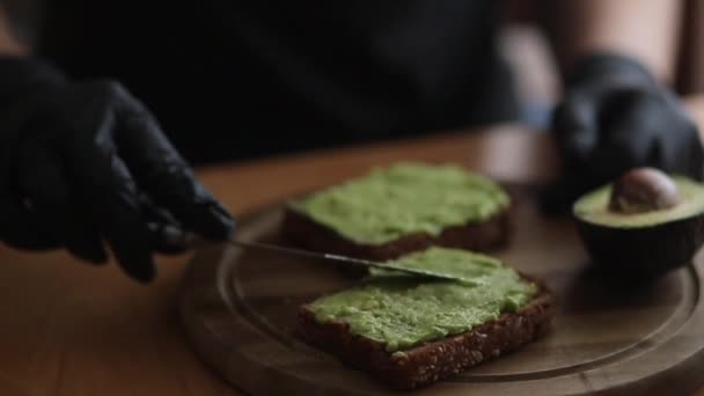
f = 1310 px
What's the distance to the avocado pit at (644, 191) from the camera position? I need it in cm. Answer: That's 66.9 centimeters.
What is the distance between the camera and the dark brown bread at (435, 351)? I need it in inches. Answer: It's roughly 23.0 inches from the lens.
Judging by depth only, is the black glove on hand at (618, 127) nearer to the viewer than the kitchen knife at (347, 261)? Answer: No.
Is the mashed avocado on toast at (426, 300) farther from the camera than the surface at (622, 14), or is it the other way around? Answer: The farther one is the surface at (622, 14).
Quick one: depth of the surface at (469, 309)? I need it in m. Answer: Maybe 0.613 meters.
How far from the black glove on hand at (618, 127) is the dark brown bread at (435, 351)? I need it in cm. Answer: Close to 24.6 centimeters.
